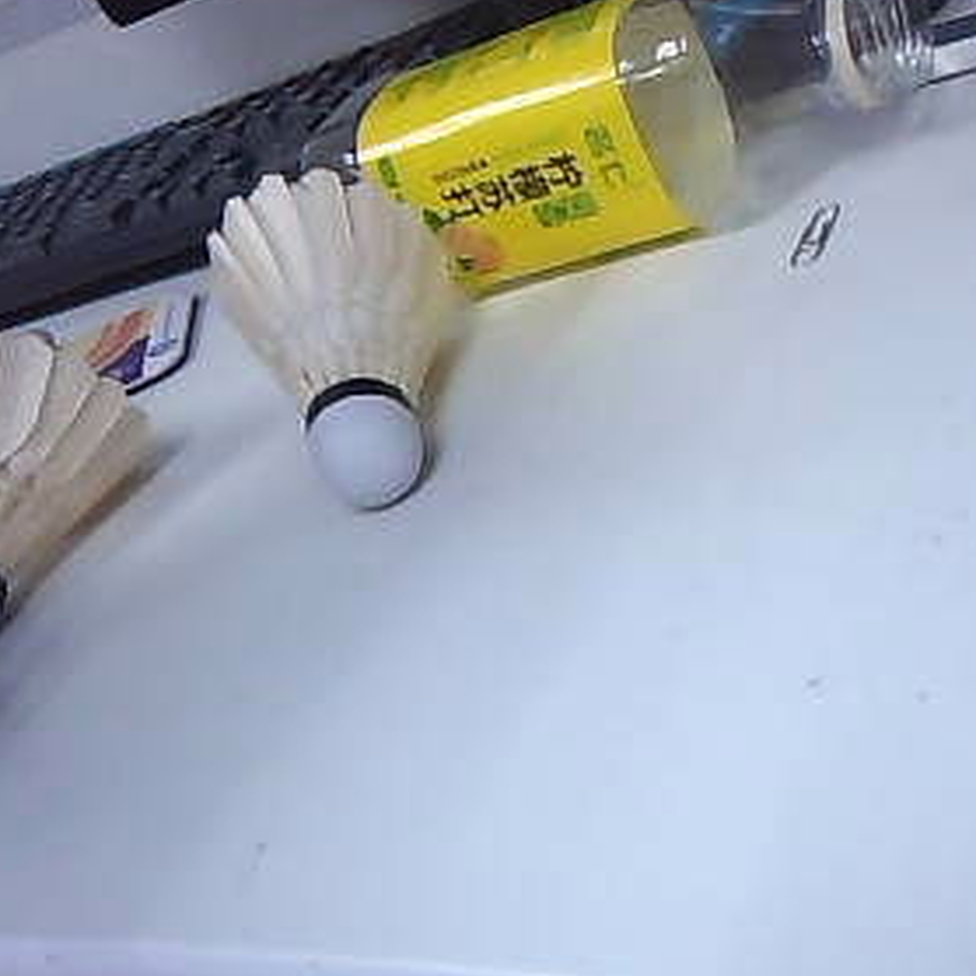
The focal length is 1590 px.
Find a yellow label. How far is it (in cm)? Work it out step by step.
Pixel: (515, 141)
Edges: (490, 42), (557, 266)
Apparent size = sqrt((557 - 490)^2 + (266 - 42)^2) = 234 px
Actual size ≈ 6.1 cm
Depth = focal length * actual size / apparent size = 1590 * 6.1 / 234 = 41.4 cm
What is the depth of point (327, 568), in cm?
37.6
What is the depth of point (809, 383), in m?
0.344
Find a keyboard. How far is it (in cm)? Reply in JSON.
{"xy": [124, 211], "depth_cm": 61.3}
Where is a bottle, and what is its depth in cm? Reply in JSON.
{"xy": [585, 138], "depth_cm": 41.0}
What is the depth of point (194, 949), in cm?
28.6
